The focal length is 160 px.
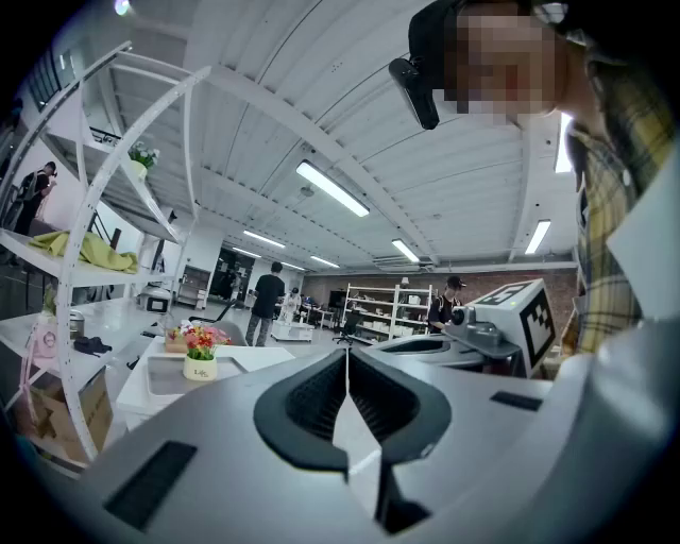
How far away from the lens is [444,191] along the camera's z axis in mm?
1914

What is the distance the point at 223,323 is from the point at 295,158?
2.17 m

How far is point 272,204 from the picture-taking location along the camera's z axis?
2.96 m

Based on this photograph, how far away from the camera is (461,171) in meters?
1.51

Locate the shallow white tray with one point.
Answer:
(160, 375)

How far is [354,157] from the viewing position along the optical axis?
1751 mm

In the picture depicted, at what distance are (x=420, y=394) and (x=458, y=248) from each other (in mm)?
4253

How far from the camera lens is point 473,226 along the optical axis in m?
2.42

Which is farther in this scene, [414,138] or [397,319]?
[397,319]

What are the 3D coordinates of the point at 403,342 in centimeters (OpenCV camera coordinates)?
(7.0, 7.8, 16.4)

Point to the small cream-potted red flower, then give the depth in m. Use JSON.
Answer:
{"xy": [199, 354], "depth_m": 0.406}

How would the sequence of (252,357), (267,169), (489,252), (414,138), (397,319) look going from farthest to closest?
(397,319) > (489,252) > (267,169) > (414,138) > (252,357)

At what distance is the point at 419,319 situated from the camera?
159.96 inches

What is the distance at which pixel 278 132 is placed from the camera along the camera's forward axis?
1482mm

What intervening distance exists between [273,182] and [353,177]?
4.727ft

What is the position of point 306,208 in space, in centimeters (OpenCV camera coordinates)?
(-66.9, -127.1, 303.4)

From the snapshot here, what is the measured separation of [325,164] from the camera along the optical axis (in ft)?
6.28

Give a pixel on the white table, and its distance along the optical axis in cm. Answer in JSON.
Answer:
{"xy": [257, 358], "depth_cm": 78.8}

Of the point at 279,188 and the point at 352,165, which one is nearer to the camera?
the point at 352,165

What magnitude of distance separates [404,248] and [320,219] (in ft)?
6.14
